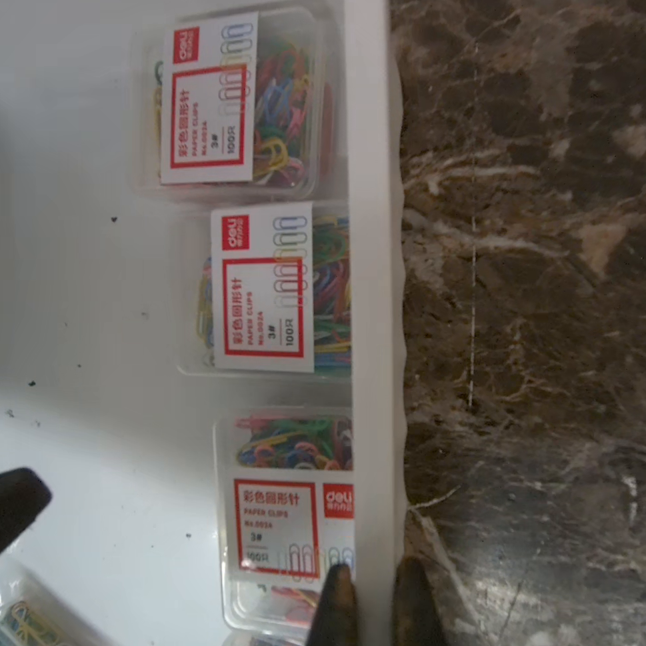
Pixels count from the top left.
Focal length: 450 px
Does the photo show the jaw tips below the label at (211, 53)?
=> Yes.
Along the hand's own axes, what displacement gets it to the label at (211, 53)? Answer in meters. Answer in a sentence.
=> The fingertips will meet the label at (211, 53) after a gripper-frame move of 0.051 m to the left, 0.099 m up and 0.095 m forward.
